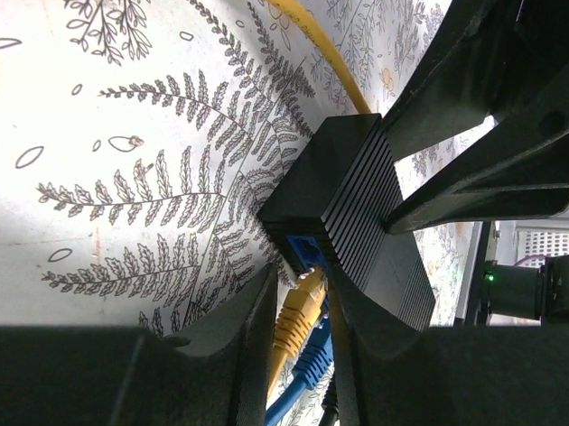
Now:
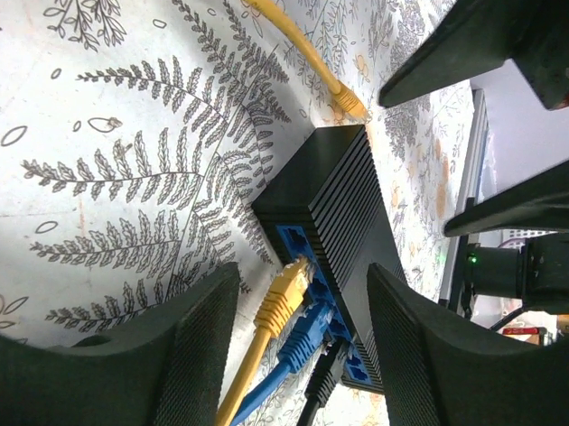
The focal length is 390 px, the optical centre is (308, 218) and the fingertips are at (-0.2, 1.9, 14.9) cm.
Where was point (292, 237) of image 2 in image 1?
[304, 247]
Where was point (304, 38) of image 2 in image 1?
[333, 50]
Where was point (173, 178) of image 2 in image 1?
[195, 199]
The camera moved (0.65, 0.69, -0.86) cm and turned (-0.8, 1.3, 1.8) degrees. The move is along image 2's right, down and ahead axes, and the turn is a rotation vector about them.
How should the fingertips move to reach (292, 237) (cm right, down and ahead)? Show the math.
In image 1: (304, 247)
Lens distortion: small
Corrected for the turn = (304, 247) rotated by (0.8, -1.3, -1.8) degrees = (296, 242)
Shift in y = 242 - 237 = 5 px, too small to triangulate
Estimated depth ≈ 16.8 cm
Right of the camera = (x - centre x) * depth / focal length = (292 - 308) * 16.8 / 390 = -0.7 cm
Down from the camera = (y - centre y) * depth / focal length = (237 - 218) * 16.8 / 390 = 0.8 cm
From the fingertips = (right, down, depth) - fingertips = (-0.7, 0.8, 16.8) - (-0.2, 1.9, 14.9) = (-0.5, -1.1, 1.9) cm
If I closed now, would that point be between the fingertips? no
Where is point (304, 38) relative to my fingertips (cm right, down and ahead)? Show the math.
In image 1: (333, 50)
Lens distortion: small
Corrected for the turn = (333, 50) rotated by (0.8, -1.3, -1.8) degrees = (319, 43)
Shift in x = 319 - 304 = 15 px
Pixels from centre = 319 - 308 = 11 px
Depth = (focal length * move right - pixels from centre * move ahead) / shift = (390 * 0.65 - 11 * (-0.86)) / 15 = (253.5 - (-9.46)) / 15 = 262.96 / 15 = 17.5 cm
Right of the camera = (x - centre x) * depth / focal length = (304 - 308) * 17.5 / 390 = -0.2 cm
Down from the camera = (y - centre y) * depth / focal length = (38 - 218) * 17.5 / 390 = -8.1 cm
From the fingertips = (right, down, depth) - fingertips = (-0.2, -8.1, 17.5) - (-0.2, 1.9, 14.9) = (0.0, -10.0, 2.6) cm
If I closed now, would that point be between the fingertips? no
